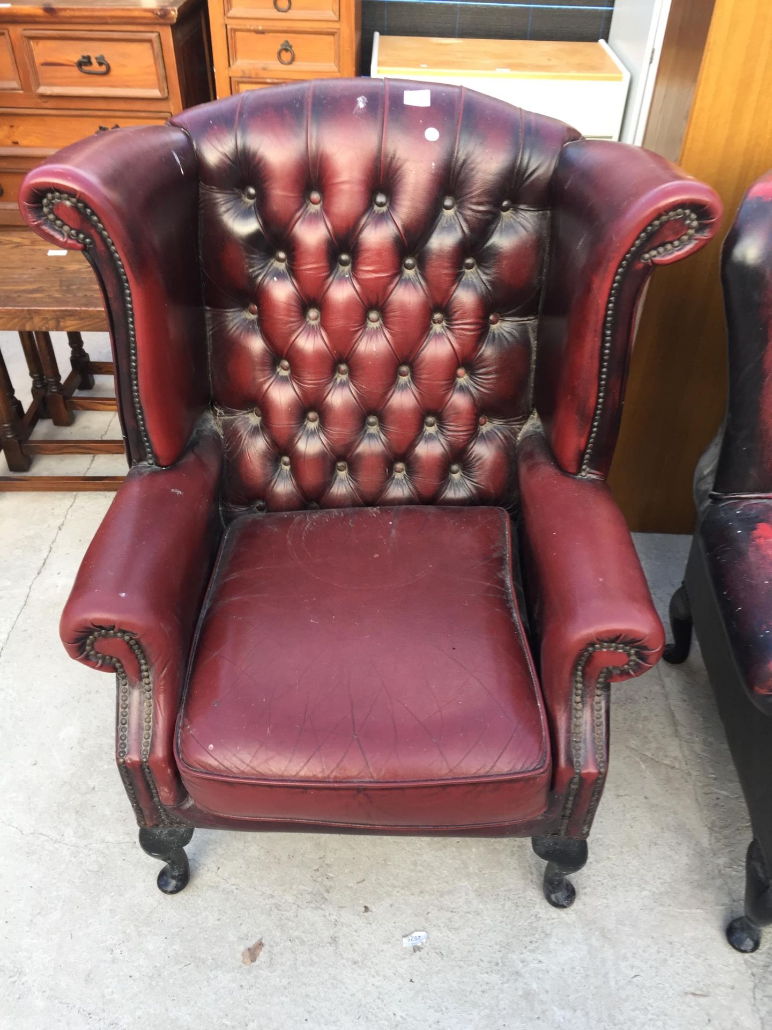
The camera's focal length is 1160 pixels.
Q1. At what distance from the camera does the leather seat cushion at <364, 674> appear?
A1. 155.2 centimeters

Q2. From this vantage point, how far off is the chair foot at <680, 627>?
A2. 207.6 centimeters

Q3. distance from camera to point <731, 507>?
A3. 170.5 centimeters

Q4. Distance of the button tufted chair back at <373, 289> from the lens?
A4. 175.8 centimeters

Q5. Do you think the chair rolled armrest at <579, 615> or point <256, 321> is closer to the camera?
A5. The chair rolled armrest at <579, 615>

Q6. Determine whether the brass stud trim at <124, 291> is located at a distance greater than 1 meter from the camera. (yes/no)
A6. Yes

